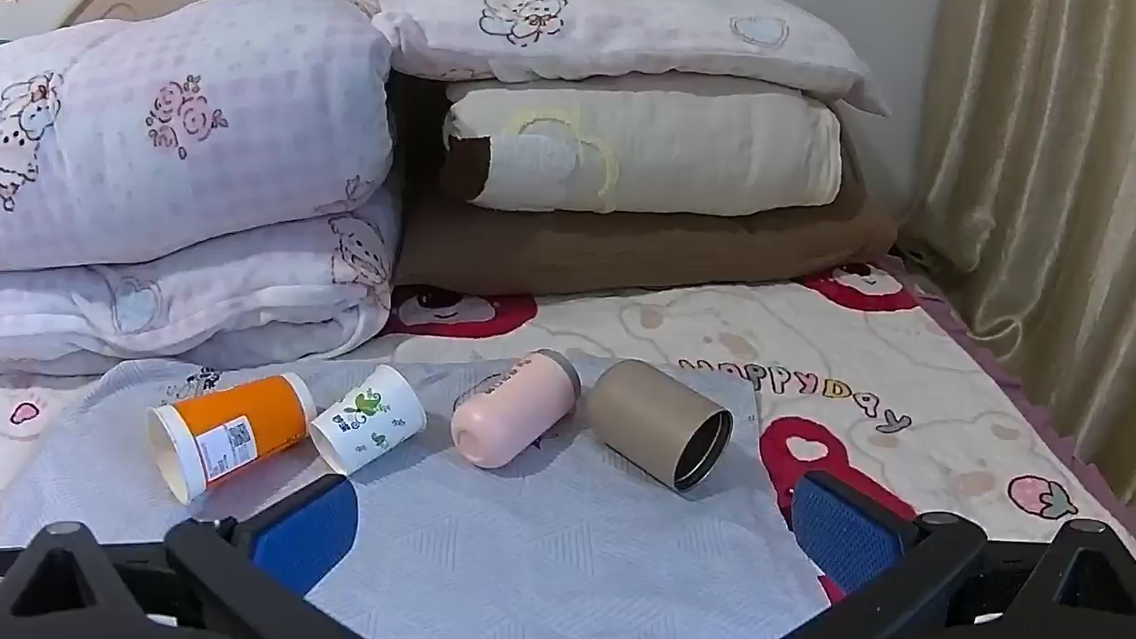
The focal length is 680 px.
Which way should I push the pink bottle seen at <507, 414> to get it closer to the orange cup seen at <204, 439>: left or right, from the camera's view?
(a) right
(b) left
(b) left
If I nudge the tan cup seen at <663, 426> away from the white paper cup seen at <381, 414>, which way does it travel in the photo, left or right?
(a) right
(b) left
(a) right
Which way should I push the orange cup seen at <204, 439> to get it closer to the pink bottle seen at <507, 414>: right or left, from the camera's view?
(a) right
(b) left
(a) right
Measured horizontally, which side edge of the photo is a longer distance from the white paper cup seen at <381, 414>: right or left?
(a) right
(b) left
(a) right
